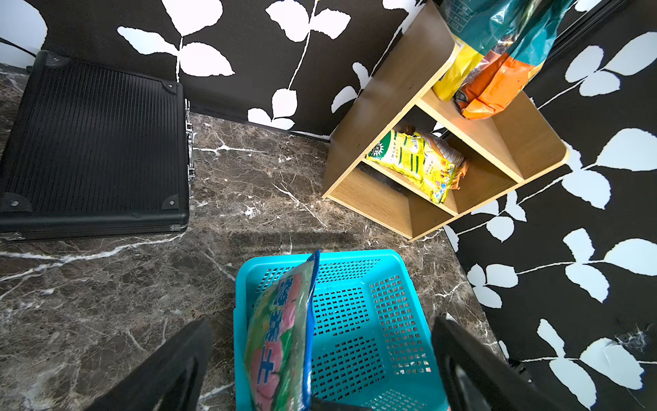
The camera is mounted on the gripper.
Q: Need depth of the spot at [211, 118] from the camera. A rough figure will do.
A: 55 centimeters
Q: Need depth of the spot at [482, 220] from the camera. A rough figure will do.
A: 82 centimeters
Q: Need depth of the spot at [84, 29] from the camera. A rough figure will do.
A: 39 centimeters
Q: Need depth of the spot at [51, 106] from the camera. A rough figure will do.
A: 34 centimeters
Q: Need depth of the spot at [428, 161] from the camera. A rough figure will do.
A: 55 centimeters
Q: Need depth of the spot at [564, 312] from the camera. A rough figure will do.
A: 64 centimeters
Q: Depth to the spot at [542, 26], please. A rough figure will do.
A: 35 centimeters
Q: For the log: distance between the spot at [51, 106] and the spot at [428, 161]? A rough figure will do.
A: 68 centimeters
